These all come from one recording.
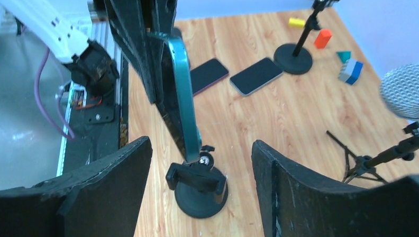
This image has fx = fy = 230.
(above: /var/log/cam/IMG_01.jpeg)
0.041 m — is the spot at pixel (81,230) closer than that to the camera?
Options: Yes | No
No
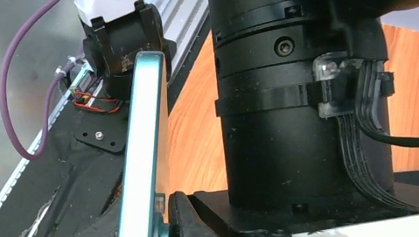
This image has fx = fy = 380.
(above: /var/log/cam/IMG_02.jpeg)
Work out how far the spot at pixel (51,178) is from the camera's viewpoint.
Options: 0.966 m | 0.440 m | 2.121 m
0.440 m
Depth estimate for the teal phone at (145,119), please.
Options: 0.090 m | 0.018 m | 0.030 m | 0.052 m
0.090 m
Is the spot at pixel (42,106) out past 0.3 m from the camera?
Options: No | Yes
Yes
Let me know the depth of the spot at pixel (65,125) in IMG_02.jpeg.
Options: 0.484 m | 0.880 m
0.484 m
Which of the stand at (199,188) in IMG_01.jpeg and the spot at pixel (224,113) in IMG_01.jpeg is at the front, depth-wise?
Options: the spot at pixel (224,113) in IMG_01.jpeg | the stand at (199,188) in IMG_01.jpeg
the stand at (199,188) in IMG_01.jpeg
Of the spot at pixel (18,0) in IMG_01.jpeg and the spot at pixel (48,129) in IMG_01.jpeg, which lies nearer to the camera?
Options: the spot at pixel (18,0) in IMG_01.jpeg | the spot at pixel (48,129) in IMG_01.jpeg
the spot at pixel (18,0) in IMG_01.jpeg
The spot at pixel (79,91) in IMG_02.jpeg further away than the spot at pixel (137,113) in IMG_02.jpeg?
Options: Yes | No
Yes
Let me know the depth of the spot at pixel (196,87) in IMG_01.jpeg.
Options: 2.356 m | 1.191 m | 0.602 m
0.602 m
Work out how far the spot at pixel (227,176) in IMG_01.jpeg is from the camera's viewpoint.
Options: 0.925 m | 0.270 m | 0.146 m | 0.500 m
0.500 m
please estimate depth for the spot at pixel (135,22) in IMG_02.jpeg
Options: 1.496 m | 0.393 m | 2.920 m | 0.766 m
0.393 m
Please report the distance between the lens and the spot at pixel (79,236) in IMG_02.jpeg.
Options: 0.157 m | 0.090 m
0.090 m
